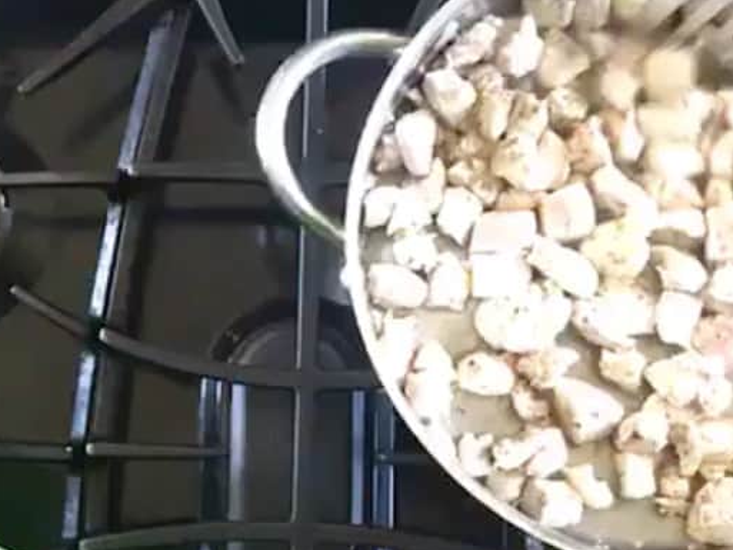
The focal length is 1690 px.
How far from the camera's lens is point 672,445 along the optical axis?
22.9 inches

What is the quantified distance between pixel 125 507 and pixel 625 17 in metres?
0.25

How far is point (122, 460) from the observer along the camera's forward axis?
60cm

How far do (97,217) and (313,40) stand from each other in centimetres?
11

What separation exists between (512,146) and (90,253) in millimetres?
161

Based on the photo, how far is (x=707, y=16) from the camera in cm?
56

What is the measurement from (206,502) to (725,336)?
190mm

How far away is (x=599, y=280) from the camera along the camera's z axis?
0.58 meters

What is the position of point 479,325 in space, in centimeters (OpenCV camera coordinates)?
(4, 2, 58)

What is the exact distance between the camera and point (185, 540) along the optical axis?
1.89 ft

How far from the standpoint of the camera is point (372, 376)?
579mm

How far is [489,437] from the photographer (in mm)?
583

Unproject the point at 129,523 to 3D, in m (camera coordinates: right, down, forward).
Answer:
(-0.08, 0.09, 0.60)

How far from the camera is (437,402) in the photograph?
573mm

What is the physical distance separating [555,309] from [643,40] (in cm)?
10

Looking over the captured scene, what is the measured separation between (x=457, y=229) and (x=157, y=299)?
11 cm

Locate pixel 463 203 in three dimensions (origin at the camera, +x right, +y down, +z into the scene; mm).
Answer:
(33, -24, 578)

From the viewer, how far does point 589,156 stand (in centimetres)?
57
